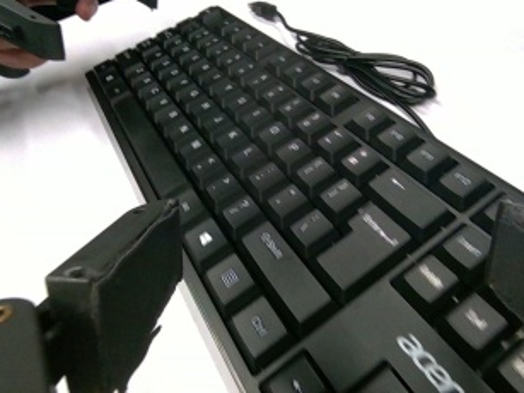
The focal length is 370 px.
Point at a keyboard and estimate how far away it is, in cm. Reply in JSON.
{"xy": [338, 209], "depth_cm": 15.4}
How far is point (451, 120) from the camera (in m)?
0.202
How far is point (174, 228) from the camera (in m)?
0.085
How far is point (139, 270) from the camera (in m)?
0.071
